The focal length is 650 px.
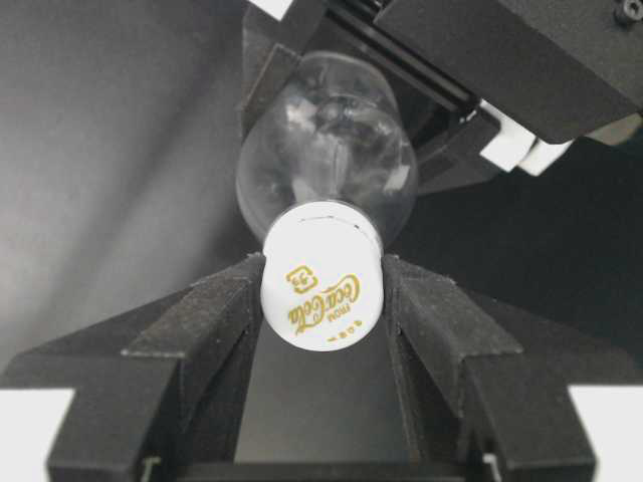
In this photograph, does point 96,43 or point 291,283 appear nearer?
point 291,283

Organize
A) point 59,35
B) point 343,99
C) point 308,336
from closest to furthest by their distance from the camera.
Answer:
point 308,336 → point 343,99 → point 59,35

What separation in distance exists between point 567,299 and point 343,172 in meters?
0.23

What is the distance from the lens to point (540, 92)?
161mm

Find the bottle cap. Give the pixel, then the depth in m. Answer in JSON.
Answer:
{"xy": [324, 287], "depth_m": 0.173}

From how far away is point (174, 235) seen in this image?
1.242 feet

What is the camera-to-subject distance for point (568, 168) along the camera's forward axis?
35.7cm

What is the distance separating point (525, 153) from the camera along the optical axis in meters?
0.26

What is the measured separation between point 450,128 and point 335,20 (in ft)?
0.21

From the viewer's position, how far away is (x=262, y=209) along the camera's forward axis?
0.764 feet

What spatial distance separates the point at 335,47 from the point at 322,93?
3.74 inches

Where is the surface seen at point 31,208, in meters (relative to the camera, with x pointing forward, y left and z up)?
(0.374, 0.164, 0.024)

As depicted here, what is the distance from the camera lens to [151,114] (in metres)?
0.35

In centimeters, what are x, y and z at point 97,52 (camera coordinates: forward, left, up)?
(34.0, 11.4, 10.3)

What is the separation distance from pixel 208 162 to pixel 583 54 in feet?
0.81

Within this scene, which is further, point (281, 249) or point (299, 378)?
point (299, 378)

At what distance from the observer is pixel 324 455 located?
43.7 centimetres

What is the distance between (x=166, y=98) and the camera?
0.35 metres
